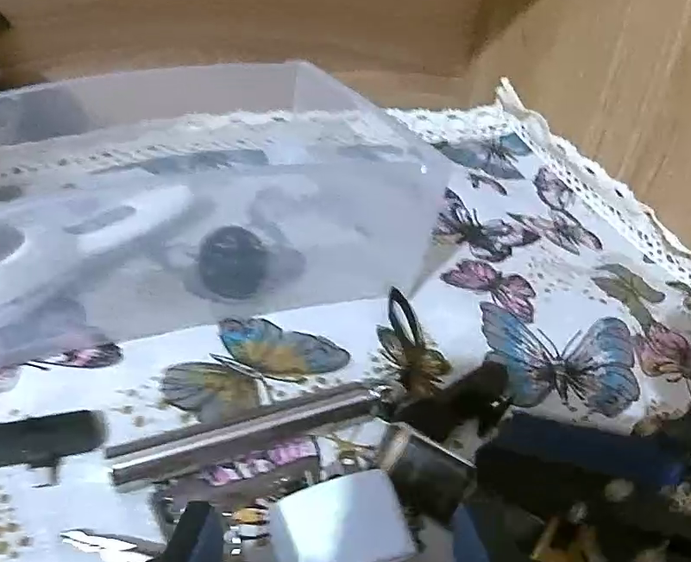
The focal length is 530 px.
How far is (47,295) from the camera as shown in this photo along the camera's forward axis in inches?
6.93

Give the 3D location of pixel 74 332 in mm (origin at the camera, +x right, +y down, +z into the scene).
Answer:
(-108, 17, 192)

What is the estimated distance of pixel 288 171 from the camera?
0.192 meters

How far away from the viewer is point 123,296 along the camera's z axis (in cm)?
19.4

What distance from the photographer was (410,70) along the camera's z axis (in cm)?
49.7

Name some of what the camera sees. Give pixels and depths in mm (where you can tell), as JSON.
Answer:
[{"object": "clear plastic box", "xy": [133, 202]}, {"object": "butterfly cloth", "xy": [564, 357], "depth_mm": 248}, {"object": "metal bar", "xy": [245, 431], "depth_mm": 175}, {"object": "small black stick", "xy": [44, 439], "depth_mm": 156}, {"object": "white cube", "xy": [344, 547], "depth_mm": 118}]

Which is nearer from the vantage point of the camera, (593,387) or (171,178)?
(171,178)

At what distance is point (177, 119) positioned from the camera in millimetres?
341

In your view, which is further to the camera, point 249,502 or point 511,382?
point 511,382

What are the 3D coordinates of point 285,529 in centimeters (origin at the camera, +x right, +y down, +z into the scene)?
(-1.5, 6.3, 12.4)

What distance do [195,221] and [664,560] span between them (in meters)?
0.179

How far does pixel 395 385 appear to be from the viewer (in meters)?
0.215

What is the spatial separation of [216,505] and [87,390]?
0.071 metres

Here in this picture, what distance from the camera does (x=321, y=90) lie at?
30.9 cm

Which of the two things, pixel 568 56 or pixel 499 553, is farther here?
pixel 568 56

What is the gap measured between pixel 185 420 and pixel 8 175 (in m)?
0.228

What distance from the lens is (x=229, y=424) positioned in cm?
17.6

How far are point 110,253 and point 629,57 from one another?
378 mm
